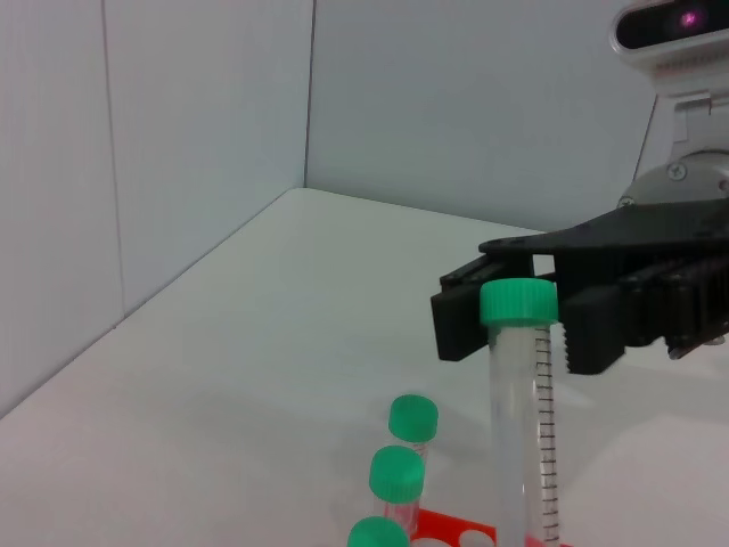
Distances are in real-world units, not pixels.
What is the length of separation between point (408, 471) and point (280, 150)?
57.4 centimetres

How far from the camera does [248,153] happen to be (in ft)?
2.32

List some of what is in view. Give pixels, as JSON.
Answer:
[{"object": "tube", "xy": [523, 433]}]

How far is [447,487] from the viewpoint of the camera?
424 mm

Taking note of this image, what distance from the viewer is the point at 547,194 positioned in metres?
0.80

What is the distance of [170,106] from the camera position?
0.55 m

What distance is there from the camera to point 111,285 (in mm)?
528

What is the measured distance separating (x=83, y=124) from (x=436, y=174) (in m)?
0.46

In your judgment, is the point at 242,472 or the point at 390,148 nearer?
the point at 242,472

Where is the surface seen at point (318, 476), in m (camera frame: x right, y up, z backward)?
(-0.023, -0.121, -0.420)

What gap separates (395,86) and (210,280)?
1.077 ft

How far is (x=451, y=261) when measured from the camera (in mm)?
714

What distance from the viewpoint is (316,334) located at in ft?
1.84

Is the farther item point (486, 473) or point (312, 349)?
point (312, 349)

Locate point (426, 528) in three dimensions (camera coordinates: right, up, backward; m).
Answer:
(0.033, -0.118, -0.326)

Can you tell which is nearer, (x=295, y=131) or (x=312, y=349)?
(x=312, y=349)

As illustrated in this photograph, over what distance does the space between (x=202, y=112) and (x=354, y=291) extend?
0.20 metres

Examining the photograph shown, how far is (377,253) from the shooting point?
2.339 ft
